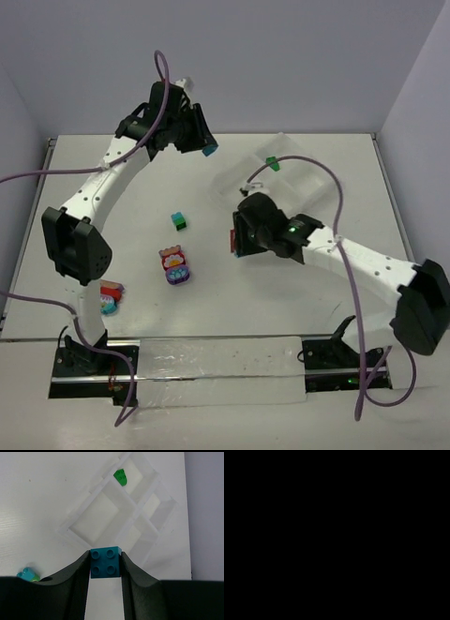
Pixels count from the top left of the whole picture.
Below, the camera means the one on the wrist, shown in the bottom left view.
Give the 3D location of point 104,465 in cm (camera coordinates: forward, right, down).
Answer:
(39.7, -1.9, -20.7)

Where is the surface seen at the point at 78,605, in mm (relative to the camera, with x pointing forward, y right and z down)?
(91, -22, 46)

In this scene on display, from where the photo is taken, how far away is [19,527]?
0.308m

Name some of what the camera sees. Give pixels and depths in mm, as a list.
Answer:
- tray (98, 518): 400 mm
- teal brick (105, 562): 137 mm

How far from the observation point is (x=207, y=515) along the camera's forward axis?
23.04 inches

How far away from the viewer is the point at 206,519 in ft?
1.950

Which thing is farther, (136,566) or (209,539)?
(209,539)

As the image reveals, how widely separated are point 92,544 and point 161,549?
30.3 centimetres

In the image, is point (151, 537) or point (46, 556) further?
point (151, 537)

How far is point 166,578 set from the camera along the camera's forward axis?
1.911 ft

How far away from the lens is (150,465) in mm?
439

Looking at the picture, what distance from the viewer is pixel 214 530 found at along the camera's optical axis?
22.74 inches

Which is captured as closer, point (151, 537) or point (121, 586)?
point (151, 537)

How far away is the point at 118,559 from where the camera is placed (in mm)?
137

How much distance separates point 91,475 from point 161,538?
352 millimetres

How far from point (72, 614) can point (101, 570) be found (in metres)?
0.059

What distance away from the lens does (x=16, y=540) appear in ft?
1.005

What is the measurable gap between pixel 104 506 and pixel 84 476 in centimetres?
9.7
